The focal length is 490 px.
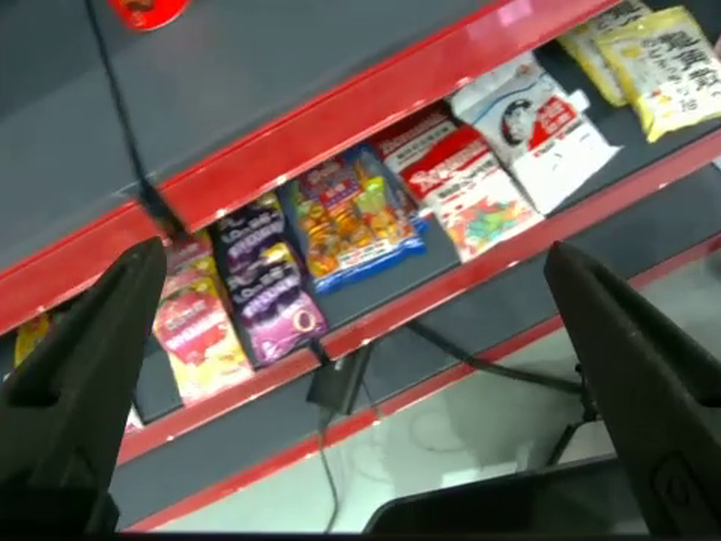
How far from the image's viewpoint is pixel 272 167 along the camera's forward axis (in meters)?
0.330

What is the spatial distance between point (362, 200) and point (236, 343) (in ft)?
0.894

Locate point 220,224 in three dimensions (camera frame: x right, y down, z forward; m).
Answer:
(-0.222, -0.070, 0.765)

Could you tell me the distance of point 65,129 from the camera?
14.18 inches

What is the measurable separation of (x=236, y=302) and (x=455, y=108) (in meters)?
0.422

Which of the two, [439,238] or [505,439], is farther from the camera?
[505,439]

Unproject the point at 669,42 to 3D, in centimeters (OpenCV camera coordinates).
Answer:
(43.3, -32.1, 73.2)

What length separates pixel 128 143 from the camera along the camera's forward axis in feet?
1.124

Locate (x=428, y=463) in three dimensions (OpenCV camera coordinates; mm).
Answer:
(145, 415, 1055)

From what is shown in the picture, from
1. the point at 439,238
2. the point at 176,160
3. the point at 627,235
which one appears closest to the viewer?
the point at 176,160

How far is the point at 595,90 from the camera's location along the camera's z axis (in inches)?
29.45

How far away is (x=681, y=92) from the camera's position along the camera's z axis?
699 millimetres

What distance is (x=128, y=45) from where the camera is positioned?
1.253 ft

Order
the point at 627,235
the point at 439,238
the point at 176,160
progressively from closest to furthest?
the point at 176,160, the point at 439,238, the point at 627,235

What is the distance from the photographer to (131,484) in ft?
3.396

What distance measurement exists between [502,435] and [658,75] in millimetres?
715

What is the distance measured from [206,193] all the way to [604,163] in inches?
22.80

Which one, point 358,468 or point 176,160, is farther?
point 358,468

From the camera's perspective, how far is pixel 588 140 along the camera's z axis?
69.8cm

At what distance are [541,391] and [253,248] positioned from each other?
2.313 feet

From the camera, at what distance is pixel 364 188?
0.719 m

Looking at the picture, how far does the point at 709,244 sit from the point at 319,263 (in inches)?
32.84

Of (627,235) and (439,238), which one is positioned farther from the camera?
(627,235)
